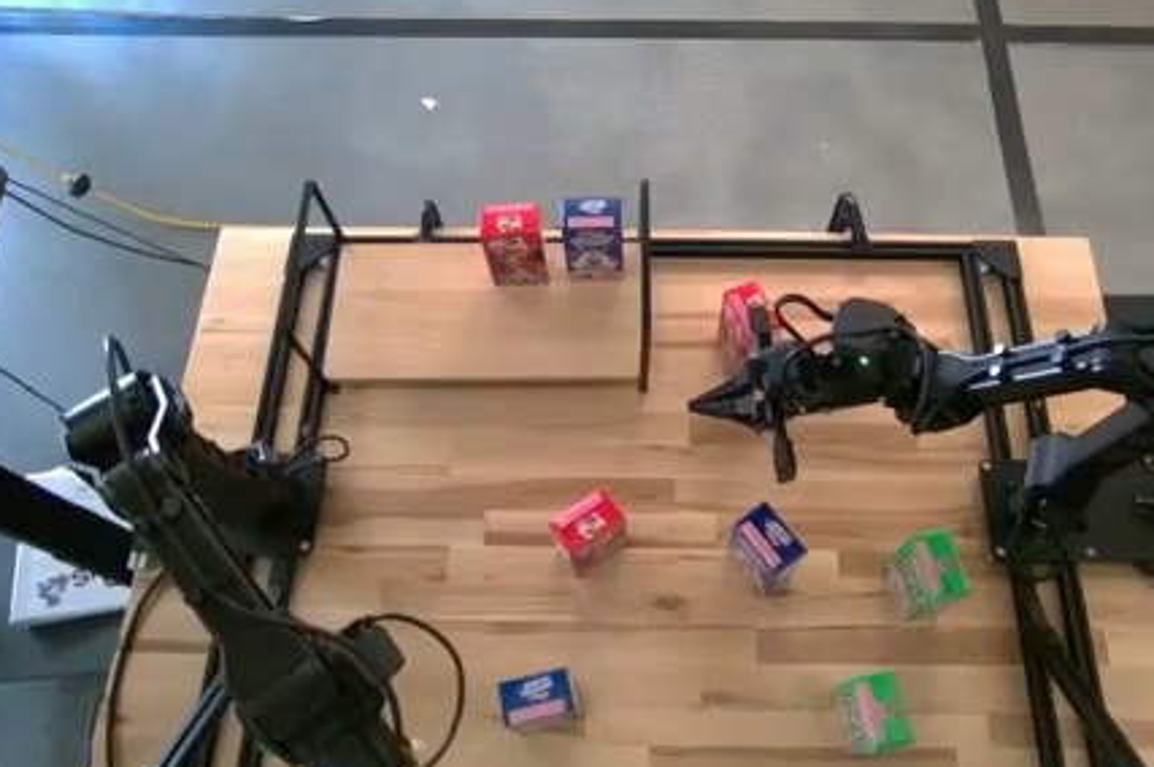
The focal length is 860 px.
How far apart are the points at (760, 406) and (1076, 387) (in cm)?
29.1
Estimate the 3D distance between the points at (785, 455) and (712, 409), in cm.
9.5
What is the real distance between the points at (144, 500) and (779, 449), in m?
0.55
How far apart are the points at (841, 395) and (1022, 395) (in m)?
0.17
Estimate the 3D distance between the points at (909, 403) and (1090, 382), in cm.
16.4
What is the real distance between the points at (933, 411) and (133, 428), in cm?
70.5
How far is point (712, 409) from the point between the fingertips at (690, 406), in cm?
2.6
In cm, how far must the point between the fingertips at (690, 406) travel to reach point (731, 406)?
4.6
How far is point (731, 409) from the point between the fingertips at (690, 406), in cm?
4.6
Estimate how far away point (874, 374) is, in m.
0.83
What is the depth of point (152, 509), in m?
0.61
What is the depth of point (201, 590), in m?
0.61
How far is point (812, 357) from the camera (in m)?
0.88
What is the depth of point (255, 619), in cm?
62.0
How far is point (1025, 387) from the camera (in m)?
0.77
